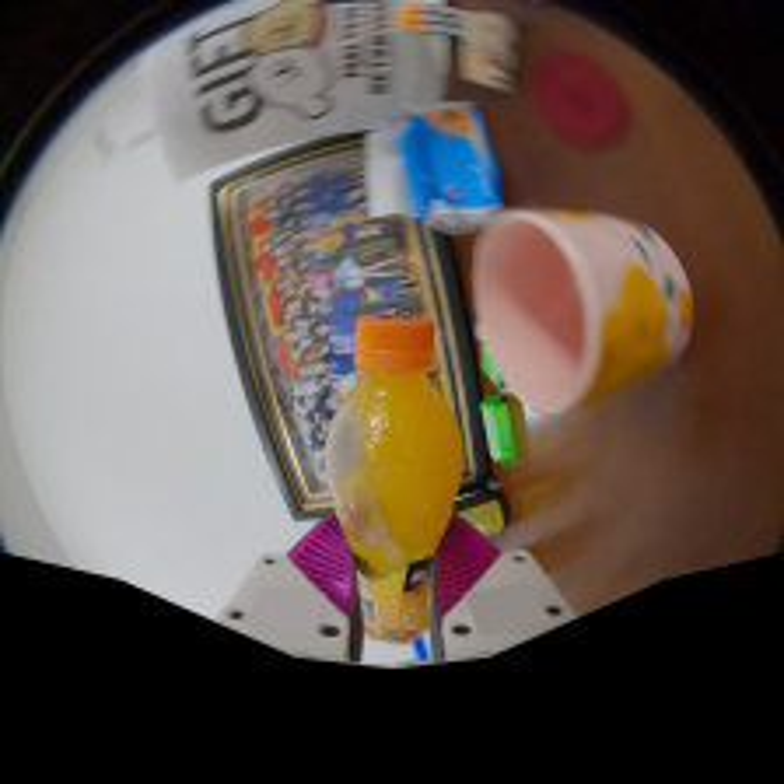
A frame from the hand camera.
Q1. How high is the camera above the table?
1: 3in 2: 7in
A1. 2

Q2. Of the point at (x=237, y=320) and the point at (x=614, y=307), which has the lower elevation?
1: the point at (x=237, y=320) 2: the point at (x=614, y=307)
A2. 2

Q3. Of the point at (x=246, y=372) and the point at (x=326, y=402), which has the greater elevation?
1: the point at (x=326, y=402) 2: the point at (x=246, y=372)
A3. 2

